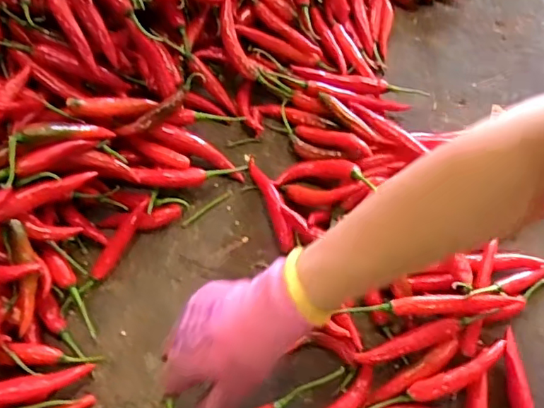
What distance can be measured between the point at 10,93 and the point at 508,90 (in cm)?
58.0

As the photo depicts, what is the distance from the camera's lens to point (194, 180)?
592 millimetres

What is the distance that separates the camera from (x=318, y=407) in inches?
19.95

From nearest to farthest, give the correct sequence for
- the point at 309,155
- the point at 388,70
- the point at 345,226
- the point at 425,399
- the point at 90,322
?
the point at 345,226 → the point at 425,399 → the point at 90,322 → the point at 309,155 → the point at 388,70

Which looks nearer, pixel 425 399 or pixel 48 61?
pixel 425 399

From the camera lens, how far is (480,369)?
0.488 m

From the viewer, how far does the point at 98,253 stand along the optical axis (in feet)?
1.944

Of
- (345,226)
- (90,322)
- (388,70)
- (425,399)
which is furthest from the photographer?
(388,70)

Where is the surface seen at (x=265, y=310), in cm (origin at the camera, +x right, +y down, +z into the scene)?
(-0.5, 7.9, 39.8)

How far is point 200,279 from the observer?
0.571 meters

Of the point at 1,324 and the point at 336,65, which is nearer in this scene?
the point at 1,324

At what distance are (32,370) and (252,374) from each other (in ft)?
0.806

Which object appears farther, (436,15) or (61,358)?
(436,15)

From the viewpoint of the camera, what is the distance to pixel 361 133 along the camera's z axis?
62.4 centimetres

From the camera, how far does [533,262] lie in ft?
1.795

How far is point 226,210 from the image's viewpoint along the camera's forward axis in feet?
1.983

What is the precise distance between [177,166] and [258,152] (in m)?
0.099

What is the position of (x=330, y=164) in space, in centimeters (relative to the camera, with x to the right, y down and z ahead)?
(6.5, -4.4, 59.1)

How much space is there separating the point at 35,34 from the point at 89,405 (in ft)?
1.216

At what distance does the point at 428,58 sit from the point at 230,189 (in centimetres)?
31.9

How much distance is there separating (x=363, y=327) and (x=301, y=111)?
0.262 m

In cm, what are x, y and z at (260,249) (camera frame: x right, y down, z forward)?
(-1.3, 4.9, 57.7)

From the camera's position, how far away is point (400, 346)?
506mm
